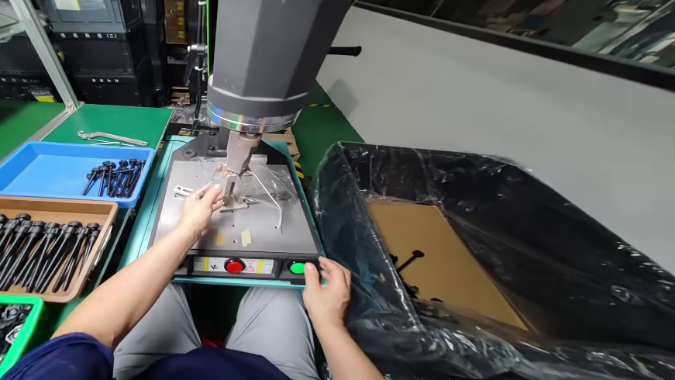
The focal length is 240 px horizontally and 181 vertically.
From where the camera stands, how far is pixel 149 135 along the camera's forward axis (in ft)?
2.681

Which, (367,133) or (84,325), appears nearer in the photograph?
(84,325)

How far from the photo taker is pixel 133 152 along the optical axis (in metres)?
0.529

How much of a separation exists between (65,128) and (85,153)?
17.79 inches

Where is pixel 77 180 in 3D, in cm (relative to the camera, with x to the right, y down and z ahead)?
(-63.3, -1.6, 42.1)

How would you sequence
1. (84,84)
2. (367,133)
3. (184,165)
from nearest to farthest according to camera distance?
(184,165) < (84,84) < (367,133)

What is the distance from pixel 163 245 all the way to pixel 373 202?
0.847 metres

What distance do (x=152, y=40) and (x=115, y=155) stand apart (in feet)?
4.977

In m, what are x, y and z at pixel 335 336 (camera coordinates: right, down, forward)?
(-0.011, 0.304, 0.465)

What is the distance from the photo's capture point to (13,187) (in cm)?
32.4

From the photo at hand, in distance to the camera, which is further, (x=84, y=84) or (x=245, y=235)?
(x=84, y=84)

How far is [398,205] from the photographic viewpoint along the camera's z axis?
115.3 centimetres

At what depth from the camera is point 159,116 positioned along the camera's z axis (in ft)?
2.764

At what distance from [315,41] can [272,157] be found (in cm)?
60.1

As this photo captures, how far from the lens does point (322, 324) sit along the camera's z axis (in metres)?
0.472

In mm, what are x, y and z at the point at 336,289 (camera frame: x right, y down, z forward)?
(-8, 230, 508)

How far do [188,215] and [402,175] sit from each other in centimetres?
78.8

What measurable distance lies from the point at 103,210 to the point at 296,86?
0.538m

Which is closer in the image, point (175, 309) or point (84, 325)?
point (84, 325)

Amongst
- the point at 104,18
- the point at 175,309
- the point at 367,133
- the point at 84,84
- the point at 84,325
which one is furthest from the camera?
the point at 367,133

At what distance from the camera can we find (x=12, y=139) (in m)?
0.669

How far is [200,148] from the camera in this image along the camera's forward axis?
0.699m

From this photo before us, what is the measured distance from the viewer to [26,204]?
12.92 inches
